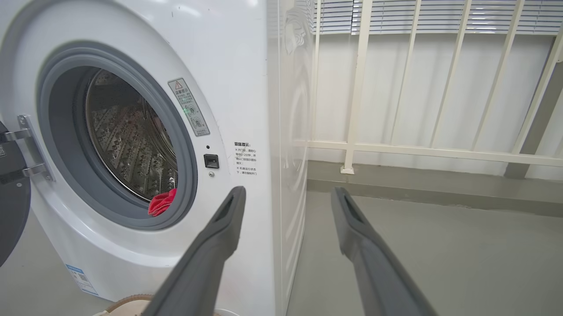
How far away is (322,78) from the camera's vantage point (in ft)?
3.612

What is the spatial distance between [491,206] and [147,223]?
1.451 metres

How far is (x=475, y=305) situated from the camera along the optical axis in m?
0.561

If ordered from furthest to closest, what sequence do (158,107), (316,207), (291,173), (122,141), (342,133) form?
(342,133) > (316,207) > (122,141) > (291,173) > (158,107)

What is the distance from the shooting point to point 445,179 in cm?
112.8

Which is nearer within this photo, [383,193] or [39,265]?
[39,265]

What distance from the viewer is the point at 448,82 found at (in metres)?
0.940

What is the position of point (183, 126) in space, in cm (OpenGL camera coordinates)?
(-14.2, 4.8, -32.2)

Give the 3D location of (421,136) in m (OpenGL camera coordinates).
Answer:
(0.735, 0.113, -1.101)

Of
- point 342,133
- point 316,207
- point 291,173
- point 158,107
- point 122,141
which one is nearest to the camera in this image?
point 158,107

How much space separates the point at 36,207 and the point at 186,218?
40.6 centimetres

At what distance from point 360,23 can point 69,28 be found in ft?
3.424

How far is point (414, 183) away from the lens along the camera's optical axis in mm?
1098

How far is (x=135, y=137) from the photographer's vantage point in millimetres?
667

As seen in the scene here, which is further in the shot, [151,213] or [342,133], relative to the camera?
[342,133]

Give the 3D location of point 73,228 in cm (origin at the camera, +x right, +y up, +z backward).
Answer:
(-45.9, -15.9, -46.8)

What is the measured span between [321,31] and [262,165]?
993 millimetres

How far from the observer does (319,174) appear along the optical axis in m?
1.166

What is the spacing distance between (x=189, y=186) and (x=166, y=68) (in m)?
0.182

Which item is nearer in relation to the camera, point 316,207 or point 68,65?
point 68,65

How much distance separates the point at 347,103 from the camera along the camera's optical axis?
3.660 ft

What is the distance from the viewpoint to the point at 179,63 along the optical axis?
277 mm

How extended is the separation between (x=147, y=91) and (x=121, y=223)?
11.97 inches
